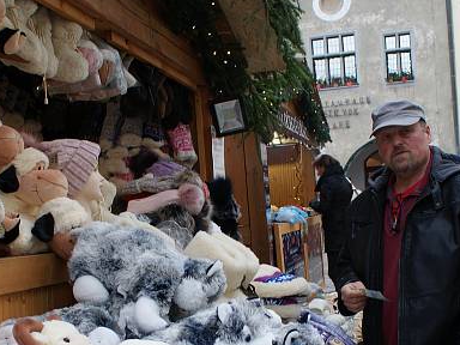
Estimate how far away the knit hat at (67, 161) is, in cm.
263.1
